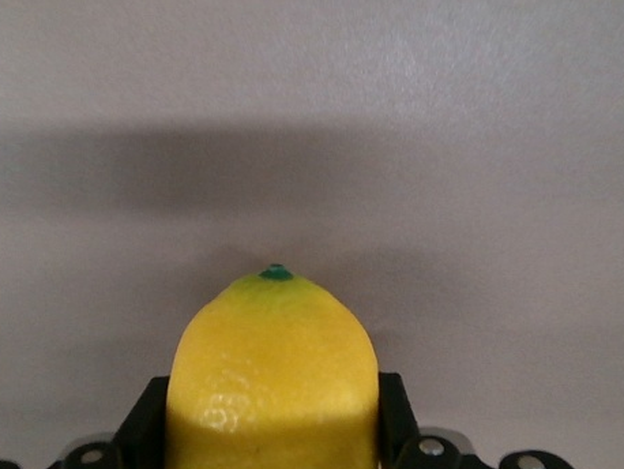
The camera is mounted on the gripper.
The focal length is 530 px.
What depth would a depth sensor at the camera report for the surface at 267,438?
In this image, the depth of the surface at 267,438 is roughly 12.8 centimeters.
Measure the straight-line distance from the yellow lemon @ 274,396 to the surface at 239,123.
The distance from the yellow lemon @ 274,396 to the surface at 239,123 is 8.5 centimeters.
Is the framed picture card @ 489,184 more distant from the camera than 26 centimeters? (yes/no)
I don't see the framed picture card anywhere in the frame.
